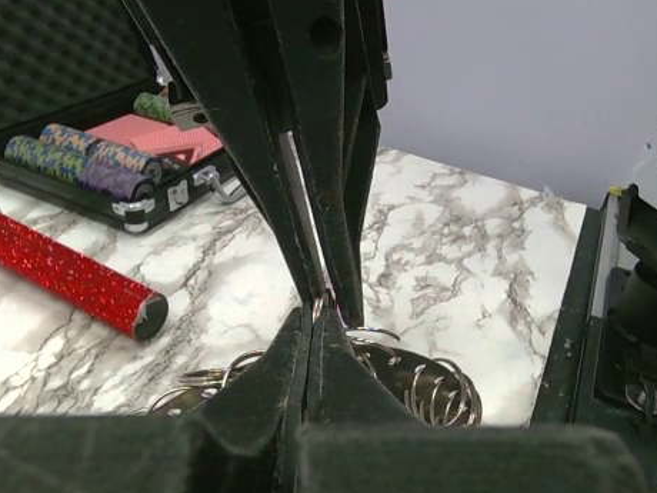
Question: What's the depth of the spot at 140,379 in this frame? (in cm) Round it.
Answer: 40 cm

Question: What distance is there between the spot at 454,215 and the spot at 389,406? (in cm) Round it.
Answer: 58 cm

Question: how far away is the spot at 454,215 from the camera in this shot
(in cm) Round it.
Answer: 64 cm

Question: the depth at the spot at 526,236? (in cm) Round it.
Answer: 62 cm

Question: Between the spot at 187,25 and the spot at 202,339, how far is it? (in cm) Round it.
Answer: 34 cm

Question: How far is the spot at 187,25 from where the picture was taken? (in cm) Round it.
Answer: 12 cm

Question: Distance from camera to the spot at 389,406: does it exceed 7 cm?
Answer: yes

